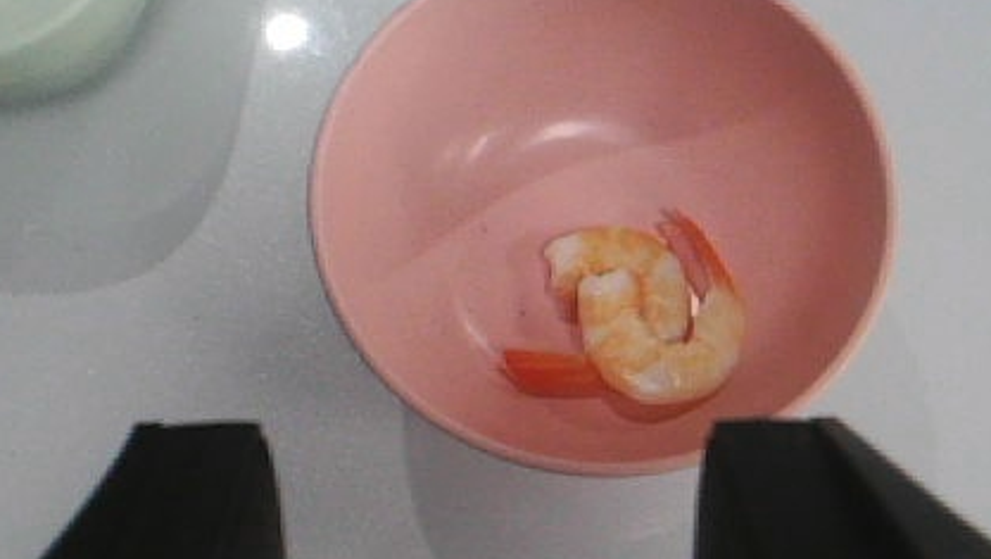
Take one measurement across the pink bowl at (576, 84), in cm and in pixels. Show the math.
Real size ≈ 13.3 cm
Edge pixels: (312, 208), (892, 208)
Size in pixels = 892 - 312 = 580 px
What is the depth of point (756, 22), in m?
0.293
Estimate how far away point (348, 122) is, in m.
0.285
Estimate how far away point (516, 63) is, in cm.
31.3
